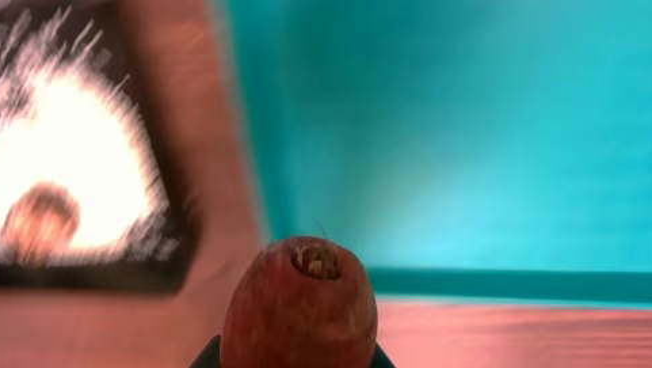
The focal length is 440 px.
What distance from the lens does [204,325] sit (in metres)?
0.345

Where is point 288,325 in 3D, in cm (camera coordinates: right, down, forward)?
(-0.6, 2.3, 6.9)

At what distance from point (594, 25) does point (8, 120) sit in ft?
1.104

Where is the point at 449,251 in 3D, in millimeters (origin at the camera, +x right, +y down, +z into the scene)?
(75, 42, 275)

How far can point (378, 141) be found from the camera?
0.811 ft

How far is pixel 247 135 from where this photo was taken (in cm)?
25.2

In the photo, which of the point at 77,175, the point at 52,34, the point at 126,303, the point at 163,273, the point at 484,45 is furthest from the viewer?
the point at 126,303

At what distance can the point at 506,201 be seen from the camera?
0.831ft

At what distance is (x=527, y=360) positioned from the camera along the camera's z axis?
30.9cm

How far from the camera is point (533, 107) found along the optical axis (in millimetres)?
227

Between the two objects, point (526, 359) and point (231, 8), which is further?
point (526, 359)

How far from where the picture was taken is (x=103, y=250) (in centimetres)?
31.6

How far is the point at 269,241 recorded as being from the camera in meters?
0.273

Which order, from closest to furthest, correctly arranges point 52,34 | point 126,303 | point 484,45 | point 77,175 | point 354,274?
point 354,274
point 484,45
point 52,34
point 77,175
point 126,303

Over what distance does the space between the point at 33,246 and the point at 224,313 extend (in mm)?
159

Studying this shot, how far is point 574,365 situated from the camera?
11.98 inches

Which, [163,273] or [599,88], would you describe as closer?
[599,88]

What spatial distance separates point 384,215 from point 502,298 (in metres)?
0.090

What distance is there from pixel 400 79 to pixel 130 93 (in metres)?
0.155

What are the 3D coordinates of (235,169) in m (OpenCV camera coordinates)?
(-0.057, -0.009, 0.270)

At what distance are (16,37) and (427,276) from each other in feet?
0.948

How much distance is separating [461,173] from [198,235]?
0.576 feet

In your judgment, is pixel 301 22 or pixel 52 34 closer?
pixel 301 22
